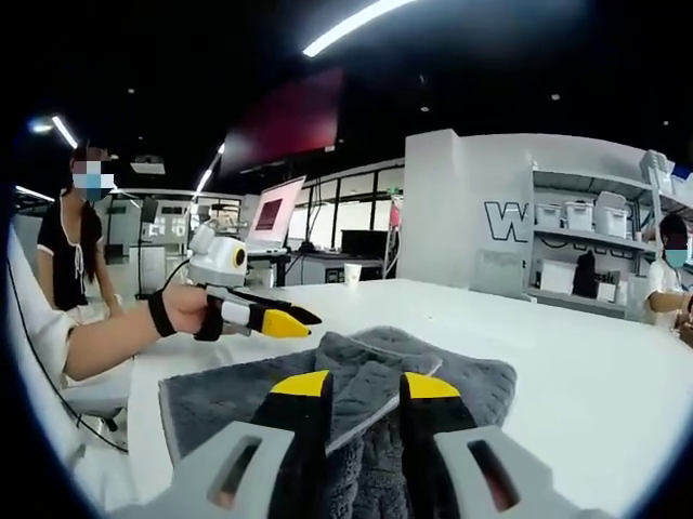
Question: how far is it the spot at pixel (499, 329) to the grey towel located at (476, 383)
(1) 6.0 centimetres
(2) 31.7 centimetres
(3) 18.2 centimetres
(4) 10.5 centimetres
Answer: 2

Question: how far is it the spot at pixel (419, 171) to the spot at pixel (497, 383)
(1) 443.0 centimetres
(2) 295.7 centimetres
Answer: 2

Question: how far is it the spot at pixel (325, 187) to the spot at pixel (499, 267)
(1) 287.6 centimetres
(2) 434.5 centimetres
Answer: 2

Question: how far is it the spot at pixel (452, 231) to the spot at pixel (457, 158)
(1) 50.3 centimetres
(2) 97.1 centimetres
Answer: 2

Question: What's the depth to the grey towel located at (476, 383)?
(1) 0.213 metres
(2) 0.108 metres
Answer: 1

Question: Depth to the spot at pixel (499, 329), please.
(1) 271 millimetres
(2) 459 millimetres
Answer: 2

